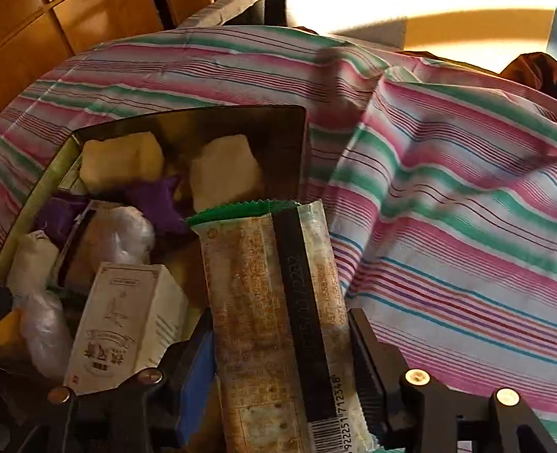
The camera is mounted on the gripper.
In this image, the depth of the spot at 330,271 is roughly 0.11 m.
Between the spot at 385,321 and the spot at 316,16, the distance is 0.92 m.
As the crow flies, the spot at 389,283 to the spot at 330,271 is 0.12 m.
The estimated depth of the spot at 120,91 from the camera is 0.43 m.
Measured point to point, the spot at 284,440 and the spot at 218,122 are 0.26 m apart.
Comparing the spot at 385,321 with the spot at 284,440, the nearer to the camera is the spot at 284,440.
